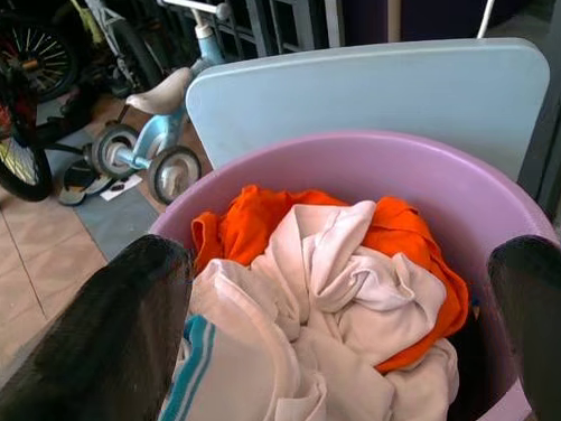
What's farther from the viewpoint: the crumpled white cloth at pixel x=332, y=320 or the surface at x=301, y=159?
=> The surface at x=301, y=159.
What's farther from the viewpoint: the surface at x=262, y=193 or the surface at x=221, y=283?
=> The surface at x=262, y=193.
What's farther from the viewpoint: the orange garment at pixel x=399, y=243 or the surface at x=297, y=203?
=> The surface at x=297, y=203.
